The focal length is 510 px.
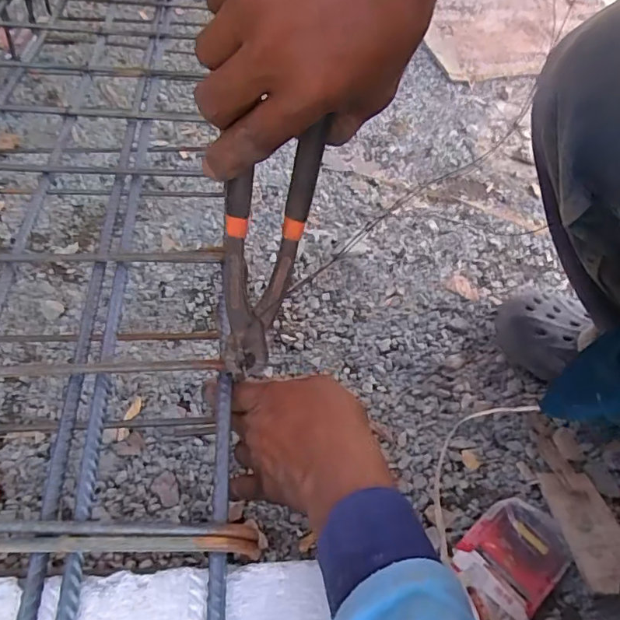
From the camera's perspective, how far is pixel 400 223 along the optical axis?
73.0cm

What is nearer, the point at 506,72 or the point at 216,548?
the point at 216,548

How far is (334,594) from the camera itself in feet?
0.764

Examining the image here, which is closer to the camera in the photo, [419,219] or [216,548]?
[216,548]

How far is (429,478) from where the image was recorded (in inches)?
20.63

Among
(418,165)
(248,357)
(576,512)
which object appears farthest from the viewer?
(418,165)

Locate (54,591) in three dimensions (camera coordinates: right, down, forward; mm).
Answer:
(-135, 148, 264)

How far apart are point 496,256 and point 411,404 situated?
27.0cm

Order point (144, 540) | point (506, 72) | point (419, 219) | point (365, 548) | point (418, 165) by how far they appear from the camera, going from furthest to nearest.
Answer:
point (506, 72) > point (418, 165) > point (419, 219) > point (144, 540) > point (365, 548)

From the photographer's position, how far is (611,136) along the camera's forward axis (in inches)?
11.79

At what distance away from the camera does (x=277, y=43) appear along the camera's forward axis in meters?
0.195

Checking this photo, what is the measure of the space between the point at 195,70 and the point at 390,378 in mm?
768

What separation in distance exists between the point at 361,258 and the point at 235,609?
0.482 m

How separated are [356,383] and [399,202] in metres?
0.312

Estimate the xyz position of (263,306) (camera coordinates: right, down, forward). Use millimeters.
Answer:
(-31, -2, 324)

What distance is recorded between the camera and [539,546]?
48.8 centimetres

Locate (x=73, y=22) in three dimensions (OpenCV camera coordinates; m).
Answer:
(-0.415, -0.505, 0.842)

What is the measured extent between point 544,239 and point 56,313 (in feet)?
2.172

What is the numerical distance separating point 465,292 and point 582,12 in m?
0.954

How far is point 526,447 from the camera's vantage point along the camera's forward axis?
55.2 cm

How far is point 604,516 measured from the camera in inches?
19.97

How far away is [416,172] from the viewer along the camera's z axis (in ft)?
2.689
